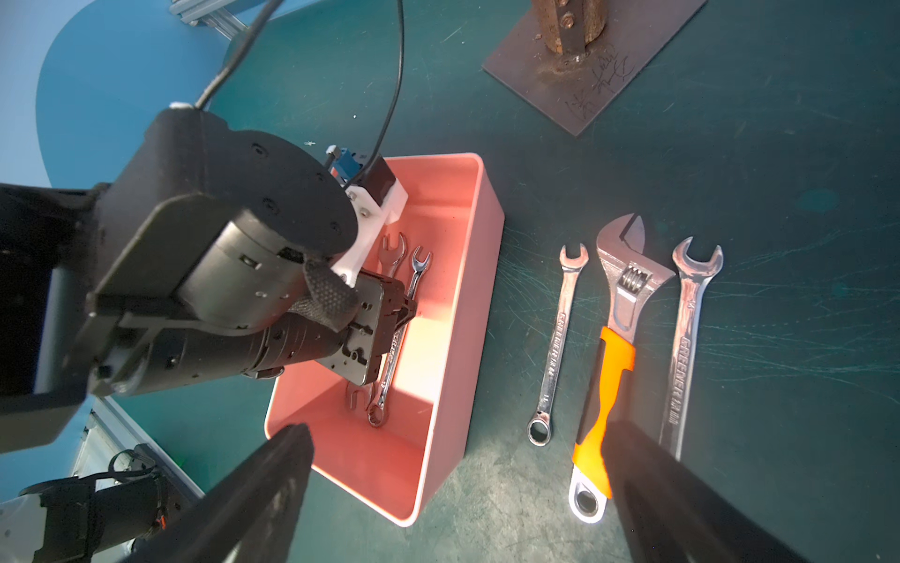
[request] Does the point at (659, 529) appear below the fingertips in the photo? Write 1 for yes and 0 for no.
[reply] 1
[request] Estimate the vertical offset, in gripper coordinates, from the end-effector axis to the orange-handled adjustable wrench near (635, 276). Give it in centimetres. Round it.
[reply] 2 centimetres down
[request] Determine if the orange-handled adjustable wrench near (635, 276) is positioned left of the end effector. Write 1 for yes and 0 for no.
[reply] 0
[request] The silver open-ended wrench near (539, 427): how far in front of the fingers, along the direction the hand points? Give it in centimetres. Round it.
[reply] 11 centimetres
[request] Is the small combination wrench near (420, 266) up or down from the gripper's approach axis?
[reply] down
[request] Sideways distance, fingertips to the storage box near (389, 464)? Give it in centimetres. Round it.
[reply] 5 centimetres left
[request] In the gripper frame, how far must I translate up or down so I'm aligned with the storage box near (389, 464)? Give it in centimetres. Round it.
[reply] 15 centimetres down
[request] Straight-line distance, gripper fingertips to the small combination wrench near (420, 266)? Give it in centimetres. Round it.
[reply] 24 centimetres
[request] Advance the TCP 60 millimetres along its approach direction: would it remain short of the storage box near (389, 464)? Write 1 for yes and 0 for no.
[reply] 1
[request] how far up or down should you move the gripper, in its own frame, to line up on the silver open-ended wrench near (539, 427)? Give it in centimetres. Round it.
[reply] 12 centimetres down
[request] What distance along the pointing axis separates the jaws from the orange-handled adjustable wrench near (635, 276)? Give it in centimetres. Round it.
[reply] 15 centimetres
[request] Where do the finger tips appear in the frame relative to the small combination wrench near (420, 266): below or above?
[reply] below
